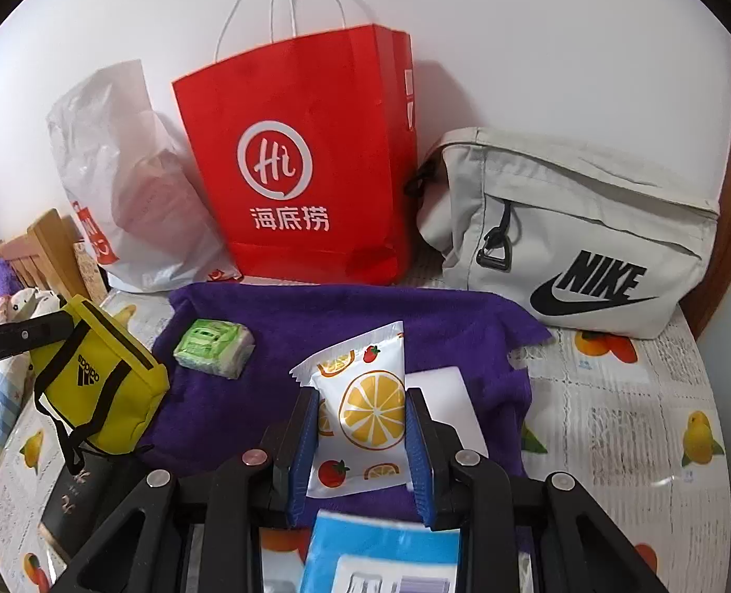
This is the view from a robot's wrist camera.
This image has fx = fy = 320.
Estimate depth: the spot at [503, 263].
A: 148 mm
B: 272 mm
B: 272 mm
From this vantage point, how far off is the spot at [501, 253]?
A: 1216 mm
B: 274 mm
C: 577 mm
B: 274 mm
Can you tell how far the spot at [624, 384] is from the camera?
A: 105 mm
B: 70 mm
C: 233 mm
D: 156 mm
C: 233 mm
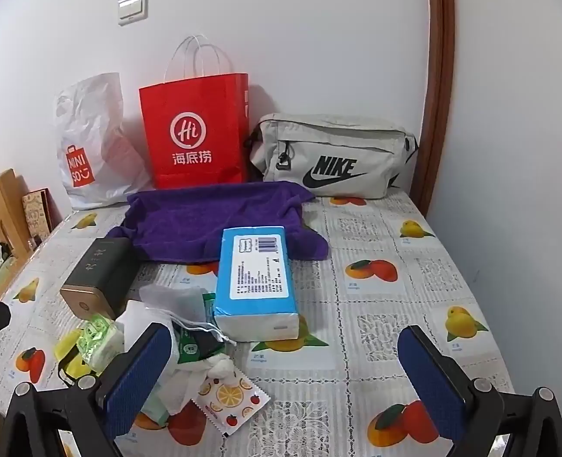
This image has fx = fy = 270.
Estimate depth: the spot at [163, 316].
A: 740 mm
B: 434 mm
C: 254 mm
C: 254 mm
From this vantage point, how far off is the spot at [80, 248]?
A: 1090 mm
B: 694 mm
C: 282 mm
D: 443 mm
D: 443 mm
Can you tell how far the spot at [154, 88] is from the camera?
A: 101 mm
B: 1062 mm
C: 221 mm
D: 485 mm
D: 485 mm
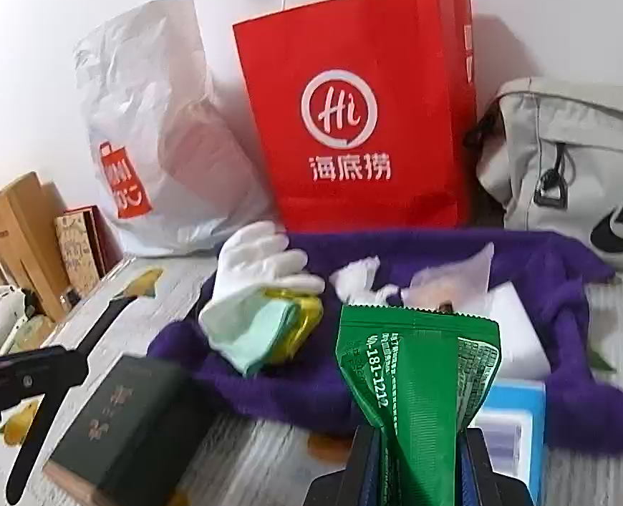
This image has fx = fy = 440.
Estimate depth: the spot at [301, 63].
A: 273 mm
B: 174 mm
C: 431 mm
C: 431 mm
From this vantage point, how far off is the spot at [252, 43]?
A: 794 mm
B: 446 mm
B: 446 mm
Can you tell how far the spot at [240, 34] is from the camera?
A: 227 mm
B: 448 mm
B: 448 mm
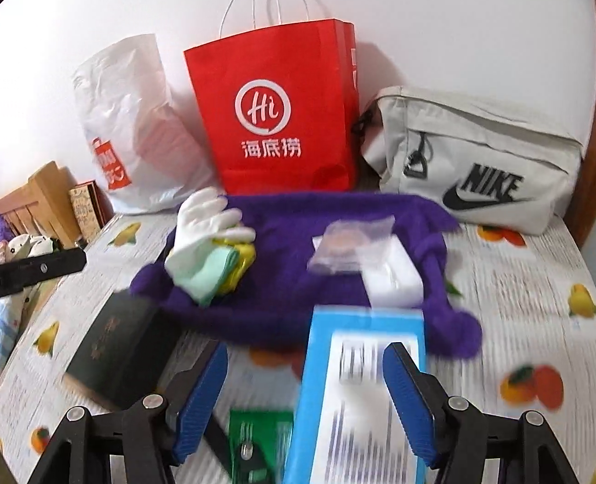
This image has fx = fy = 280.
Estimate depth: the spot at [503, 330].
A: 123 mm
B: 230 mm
B: 230 mm
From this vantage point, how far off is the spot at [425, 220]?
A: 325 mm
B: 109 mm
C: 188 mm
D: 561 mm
A: 325 mm
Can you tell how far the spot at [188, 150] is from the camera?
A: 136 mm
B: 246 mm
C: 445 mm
C: 445 mm
